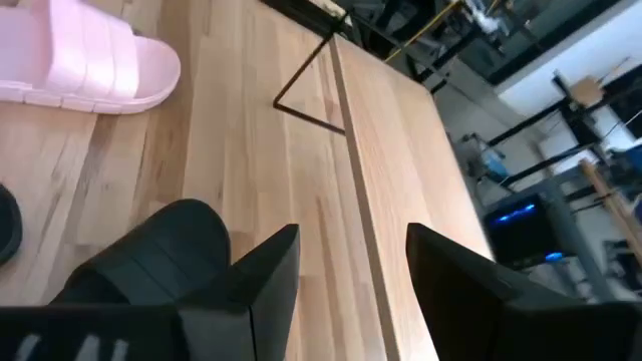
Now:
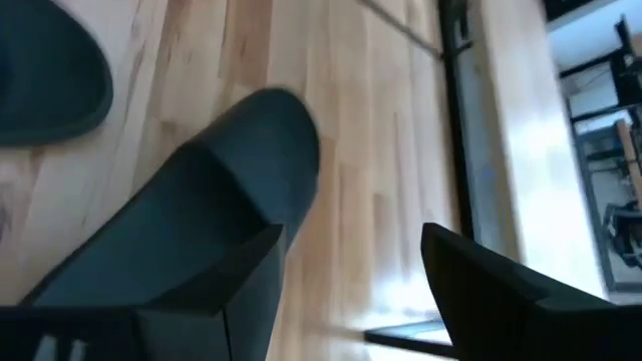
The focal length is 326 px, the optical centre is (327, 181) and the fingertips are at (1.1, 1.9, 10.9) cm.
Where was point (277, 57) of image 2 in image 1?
[192, 174]
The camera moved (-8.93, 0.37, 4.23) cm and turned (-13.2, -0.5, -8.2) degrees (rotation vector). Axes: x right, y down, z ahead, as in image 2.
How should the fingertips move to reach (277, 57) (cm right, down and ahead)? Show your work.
Same point in image 1: (192, 174)
Lens distortion: small
Without the rotation = (192, 174) rotated by (13.2, 0.5, 8.2) degrees = (198, 77)
Parallax in x = 198 - 277 = -79 px
Pixels from centre = 198 - 327 = -129 px
Depth = (focal length · move right - pixels from centre · move ahead) / parallax = (326 · (-8.93) - (-129) · 4.23) / (-79) = (-2911.18 - (-545.67)) / (-79) = -2365.51 / (-79) = 29.9 cm
Right of the camera = (x - centre x) · depth / focal length = (277 - 327) · 29.9 / 326 = -4.6 cm
Down from the camera = (y - centre y) · depth / focal length = (57 - 181) · 29.9 / 326 = -11.4 cm
From the fingertips = (right, down, depth) - fingertips = (-4.6, -11.4, 29.9) - (1.1, 1.9, 10.9) = (-5.7, -13.3, 19.0) cm
Between the fingers? no
